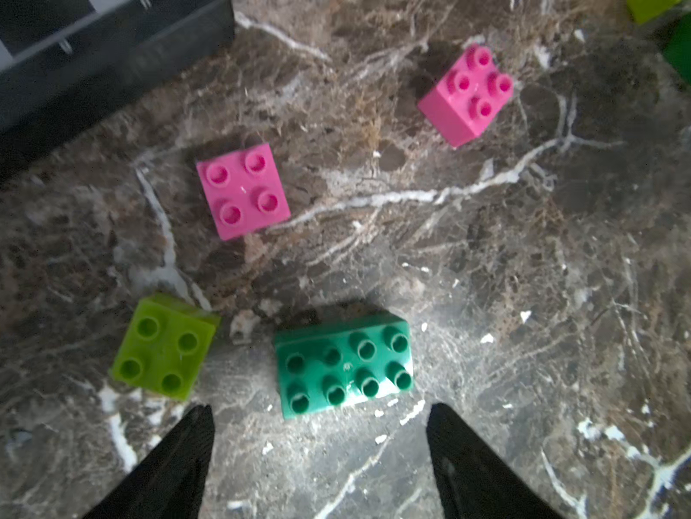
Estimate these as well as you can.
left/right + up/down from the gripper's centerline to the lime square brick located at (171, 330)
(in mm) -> 59 millimetres left and 7 millimetres up
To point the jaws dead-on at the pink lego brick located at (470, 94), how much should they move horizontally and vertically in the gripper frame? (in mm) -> 77 millimetres right and 88 millimetres up
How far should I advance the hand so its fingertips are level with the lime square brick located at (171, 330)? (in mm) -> About 31 millimetres
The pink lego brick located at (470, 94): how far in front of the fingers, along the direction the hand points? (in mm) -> About 99 millimetres
